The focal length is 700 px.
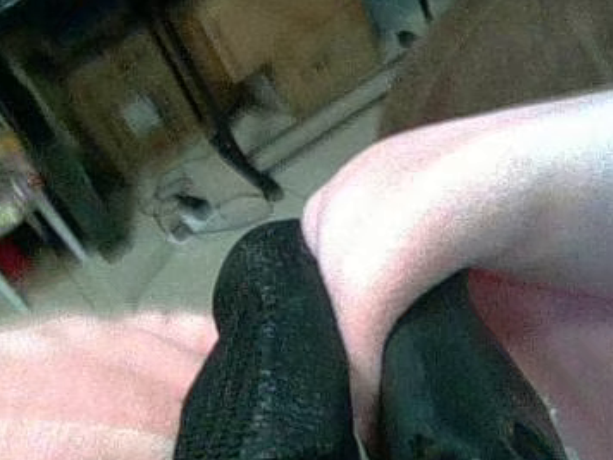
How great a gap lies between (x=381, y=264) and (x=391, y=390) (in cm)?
1.2

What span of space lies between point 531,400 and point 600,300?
2.7cm

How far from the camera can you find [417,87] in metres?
0.639

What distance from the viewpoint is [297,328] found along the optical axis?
0.067 m

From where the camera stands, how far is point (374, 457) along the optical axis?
0.067 meters

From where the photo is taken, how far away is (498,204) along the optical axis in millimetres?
71

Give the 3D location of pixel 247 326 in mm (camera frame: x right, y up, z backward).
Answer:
(-6, -9, -67)

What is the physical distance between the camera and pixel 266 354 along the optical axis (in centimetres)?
6.4

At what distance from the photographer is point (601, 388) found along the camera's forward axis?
0.298ft

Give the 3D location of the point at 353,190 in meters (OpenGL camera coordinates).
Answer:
(0.005, 0.004, -0.076)

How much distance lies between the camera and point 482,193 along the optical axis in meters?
0.071

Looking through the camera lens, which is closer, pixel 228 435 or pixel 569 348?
pixel 228 435

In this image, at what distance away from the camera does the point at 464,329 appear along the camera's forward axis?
0.068 metres

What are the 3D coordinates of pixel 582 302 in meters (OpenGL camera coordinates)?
(0.034, -0.009, -0.089)

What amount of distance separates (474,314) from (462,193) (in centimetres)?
1.2

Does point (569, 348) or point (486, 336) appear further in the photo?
point (569, 348)

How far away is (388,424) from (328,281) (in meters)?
0.015

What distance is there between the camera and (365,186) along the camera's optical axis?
0.075 m

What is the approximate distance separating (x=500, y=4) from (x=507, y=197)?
1.903 ft
